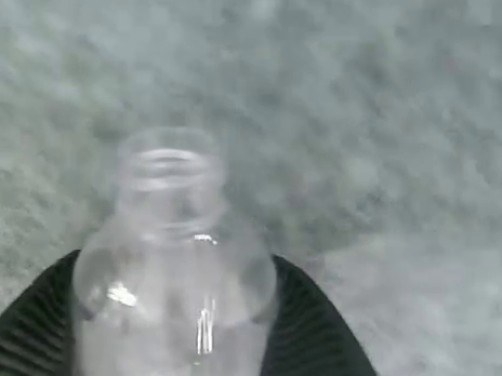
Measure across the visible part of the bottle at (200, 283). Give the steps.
True span ~ 4.4 cm
Endpoints: (73, 283), (276, 283)
Span in pixels = 276 - 73 = 203 px
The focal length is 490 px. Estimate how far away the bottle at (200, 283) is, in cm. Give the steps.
Depth = focal length * true span / span in pixels = 490 * 4.4 / 203 = 10.6 cm
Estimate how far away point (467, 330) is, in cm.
12.5
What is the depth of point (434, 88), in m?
0.099
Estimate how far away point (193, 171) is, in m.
0.102
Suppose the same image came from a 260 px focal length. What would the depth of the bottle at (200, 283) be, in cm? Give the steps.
Depth = focal length * true span / span in pixels = 260 * 4.4 / 203 = 5.6 cm
